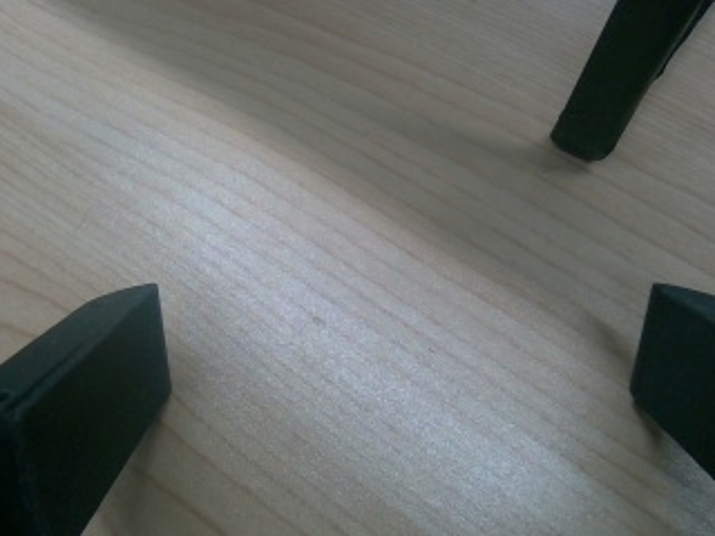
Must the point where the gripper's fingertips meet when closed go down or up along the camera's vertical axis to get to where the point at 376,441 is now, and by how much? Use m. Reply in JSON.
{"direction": "down", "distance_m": 0.037}

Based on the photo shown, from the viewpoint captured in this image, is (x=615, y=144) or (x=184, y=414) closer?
(x=184, y=414)

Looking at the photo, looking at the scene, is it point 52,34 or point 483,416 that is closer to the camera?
point 483,416

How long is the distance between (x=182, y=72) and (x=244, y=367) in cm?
11.8

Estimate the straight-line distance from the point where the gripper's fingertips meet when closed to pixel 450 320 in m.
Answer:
0.031

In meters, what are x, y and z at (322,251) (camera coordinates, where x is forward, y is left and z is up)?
(0.147, 0.010, 0.005)

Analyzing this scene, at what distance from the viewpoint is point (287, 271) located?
143mm

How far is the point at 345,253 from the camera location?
0.146 metres

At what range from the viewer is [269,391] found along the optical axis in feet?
0.416

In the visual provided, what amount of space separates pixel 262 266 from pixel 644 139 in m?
0.140

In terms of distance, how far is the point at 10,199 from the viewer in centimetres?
15.3

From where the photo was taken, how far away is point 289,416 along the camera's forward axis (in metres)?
0.124

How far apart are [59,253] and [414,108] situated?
126mm

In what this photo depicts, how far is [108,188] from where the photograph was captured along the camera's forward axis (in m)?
0.156

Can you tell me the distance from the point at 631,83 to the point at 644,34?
0.015 metres

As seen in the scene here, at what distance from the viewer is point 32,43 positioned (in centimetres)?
18.8

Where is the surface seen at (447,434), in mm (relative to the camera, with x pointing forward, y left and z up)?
(123, -23, -42)

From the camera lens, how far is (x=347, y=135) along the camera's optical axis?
168 mm

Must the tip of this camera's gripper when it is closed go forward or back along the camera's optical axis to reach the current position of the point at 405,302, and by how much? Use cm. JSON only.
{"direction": "forward", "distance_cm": 2.7}

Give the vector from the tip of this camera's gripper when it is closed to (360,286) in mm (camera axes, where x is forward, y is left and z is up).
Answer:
(29, 8, 1)

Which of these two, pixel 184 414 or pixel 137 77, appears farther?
pixel 137 77

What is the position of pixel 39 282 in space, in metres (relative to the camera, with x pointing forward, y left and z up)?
(0.140, 0.092, -0.004)

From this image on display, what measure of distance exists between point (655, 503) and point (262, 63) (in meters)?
0.186

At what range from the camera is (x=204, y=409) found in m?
0.121

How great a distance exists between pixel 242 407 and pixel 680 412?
96 mm
